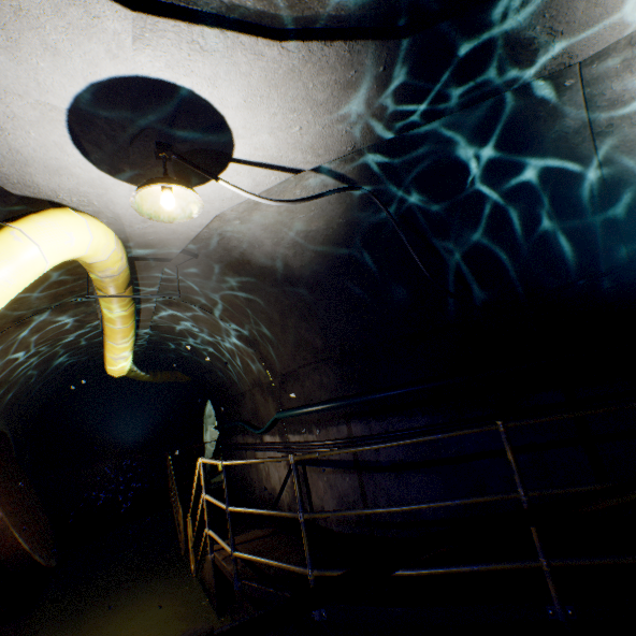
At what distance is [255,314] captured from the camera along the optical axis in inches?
208

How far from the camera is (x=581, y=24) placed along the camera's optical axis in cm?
226

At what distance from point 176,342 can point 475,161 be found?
703 centimetres

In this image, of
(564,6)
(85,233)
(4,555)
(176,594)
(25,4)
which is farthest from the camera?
(176,594)

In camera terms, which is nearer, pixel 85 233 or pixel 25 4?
pixel 25 4

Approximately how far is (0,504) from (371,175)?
7104 millimetres

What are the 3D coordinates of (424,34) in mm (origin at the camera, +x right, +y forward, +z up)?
(682, 2135, 1805)

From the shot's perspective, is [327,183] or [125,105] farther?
[327,183]

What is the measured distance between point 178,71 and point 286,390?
4551mm

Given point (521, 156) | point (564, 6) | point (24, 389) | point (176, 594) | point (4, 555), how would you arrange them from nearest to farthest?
point (564, 6) < point (521, 156) < point (4, 555) < point (176, 594) < point (24, 389)

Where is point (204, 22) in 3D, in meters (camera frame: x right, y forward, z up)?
(-0.63, 1.87, 1.64)

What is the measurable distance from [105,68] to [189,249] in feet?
8.13

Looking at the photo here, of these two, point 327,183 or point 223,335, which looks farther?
point 223,335

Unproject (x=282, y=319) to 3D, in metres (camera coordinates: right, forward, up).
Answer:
(-0.52, 5.01, -0.02)

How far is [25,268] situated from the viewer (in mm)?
2404

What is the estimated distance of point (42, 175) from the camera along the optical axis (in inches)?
105

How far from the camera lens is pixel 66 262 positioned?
160 inches

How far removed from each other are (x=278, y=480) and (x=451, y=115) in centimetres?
617

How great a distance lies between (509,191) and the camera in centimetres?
351

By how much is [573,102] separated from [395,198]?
168 centimetres

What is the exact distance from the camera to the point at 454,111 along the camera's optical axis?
2808mm

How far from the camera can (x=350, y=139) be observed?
2899mm

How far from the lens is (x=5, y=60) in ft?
6.10
